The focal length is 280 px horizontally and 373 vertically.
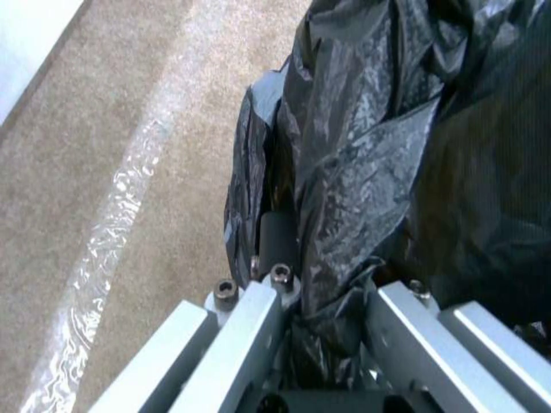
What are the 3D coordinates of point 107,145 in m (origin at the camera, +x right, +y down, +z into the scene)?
(-0.240, -0.065, 0.396)

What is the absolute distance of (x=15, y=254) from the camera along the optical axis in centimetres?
32.8

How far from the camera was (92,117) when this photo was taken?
1.323 feet

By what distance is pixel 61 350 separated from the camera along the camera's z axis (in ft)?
1.018

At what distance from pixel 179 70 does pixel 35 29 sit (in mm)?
186

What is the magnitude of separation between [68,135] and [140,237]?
15.3 centimetres

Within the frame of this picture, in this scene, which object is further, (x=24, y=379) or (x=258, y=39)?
(x=258, y=39)

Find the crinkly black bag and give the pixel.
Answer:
[367, 172]

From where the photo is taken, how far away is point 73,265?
0.340 m

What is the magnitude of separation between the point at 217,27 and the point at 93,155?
0.907ft

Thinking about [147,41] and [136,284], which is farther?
[147,41]

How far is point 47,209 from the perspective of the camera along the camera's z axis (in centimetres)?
35.2

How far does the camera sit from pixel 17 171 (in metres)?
0.356

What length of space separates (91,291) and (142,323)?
0.067 metres

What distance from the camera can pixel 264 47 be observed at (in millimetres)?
533

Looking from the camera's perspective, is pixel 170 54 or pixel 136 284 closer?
pixel 136 284

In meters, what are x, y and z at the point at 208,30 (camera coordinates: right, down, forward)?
(-0.123, -0.242, 0.510)

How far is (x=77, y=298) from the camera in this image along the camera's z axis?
1.080 feet
